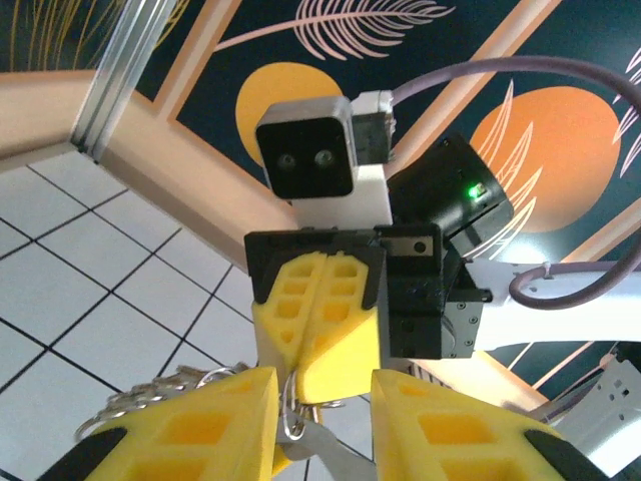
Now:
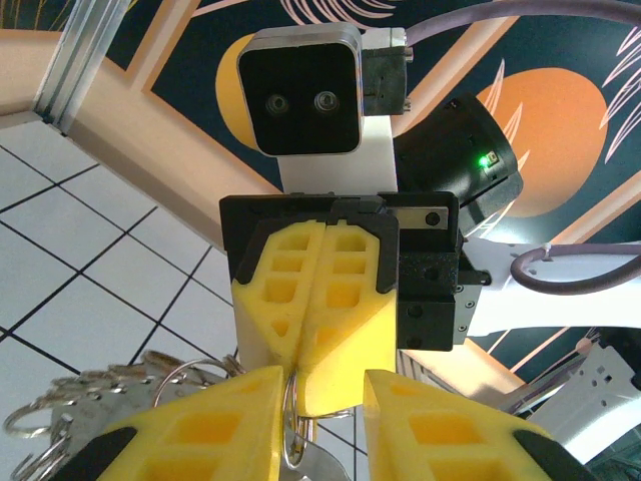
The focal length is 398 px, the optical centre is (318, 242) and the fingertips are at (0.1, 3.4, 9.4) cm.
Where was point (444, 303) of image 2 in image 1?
[432, 318]
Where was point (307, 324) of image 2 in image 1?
[307, 333]
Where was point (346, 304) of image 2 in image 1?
[337, 318]
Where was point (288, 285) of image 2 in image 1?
[295, 303]
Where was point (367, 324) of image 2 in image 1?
[352, 333]
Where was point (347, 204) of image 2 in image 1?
[345, 238]
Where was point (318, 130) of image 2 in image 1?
[320, 180]
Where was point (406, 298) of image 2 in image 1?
[399, 314]
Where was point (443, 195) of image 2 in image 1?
[428, 227]
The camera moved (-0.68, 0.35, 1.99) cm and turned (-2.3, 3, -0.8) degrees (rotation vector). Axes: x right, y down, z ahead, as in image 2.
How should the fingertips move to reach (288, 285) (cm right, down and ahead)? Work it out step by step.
Same point in image 1: (295, 303)
Lens distortion: small
Corrected for the turn = (295, 303) rotated by (2.3, -3, 0.8) degrees = (273, 286)
Parallax in x = 273 - 288 = -15 px
Pixels from centre = 273 - 318 = -45 px
Depth = (focal length * move right - pixels from centre * move ahead) / parallax = (398 * (-0.68) - (-45) * 1.99) / (-15) = (-270.64 - (-89.55)) / (-15) = -181.09 / (-15) = 12.1 cm
Right of the camera = (x - centre x) * depth / focal length = (288 - 318) * 12.1 / 398 = -0.9 cm
Down from the camera = (y - centre y) * depth / focal length = (285 - 242) * 12.1 / 398 = 1.3 cm
Offset = (right, down, depth) - fingertips = (-0.9, 1.3, 12.1) - (0.1, 3.4, 9.4) = (-1.0, -2.1, 2.7) cm
Would closing now pinch that exact spot? no
